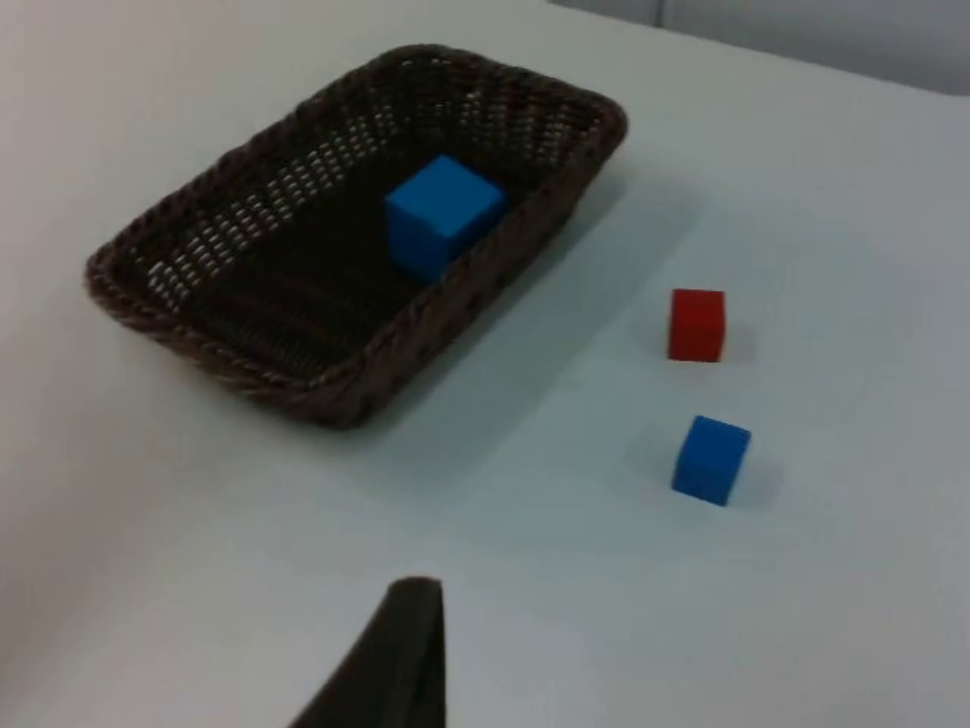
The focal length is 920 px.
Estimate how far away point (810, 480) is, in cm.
46.5
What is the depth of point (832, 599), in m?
0.422
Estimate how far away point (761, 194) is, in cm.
61.5
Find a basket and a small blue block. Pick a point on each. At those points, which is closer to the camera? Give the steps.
Basket: at (258, 272), depth ≈ 57.4 cm
Small blue block: at (716, 446), depth ≈ 44.8 cm
Depths: 44.8 < 57.4
Closer to the camera: small blue block
